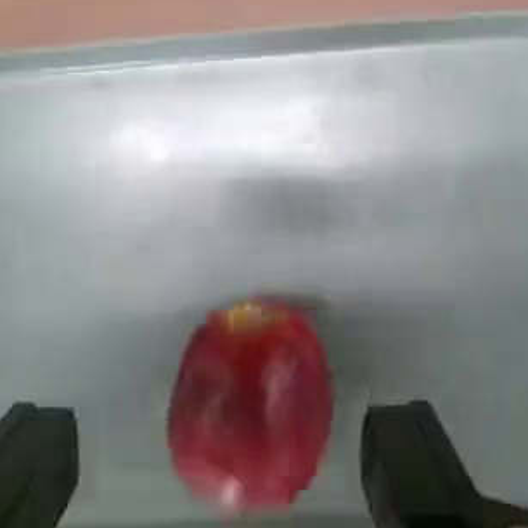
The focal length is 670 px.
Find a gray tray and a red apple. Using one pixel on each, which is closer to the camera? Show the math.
Gray tray: pixel (227, 163), depth ≈ 32.8 cm
Red apple: pixel (250, 402), depth ≈ 26.0 cm
Comparison: 26.0 < 32.8
Closer to the camera: red apple
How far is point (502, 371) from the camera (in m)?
0.331
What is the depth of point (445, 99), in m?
0.320
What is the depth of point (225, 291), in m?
0.334
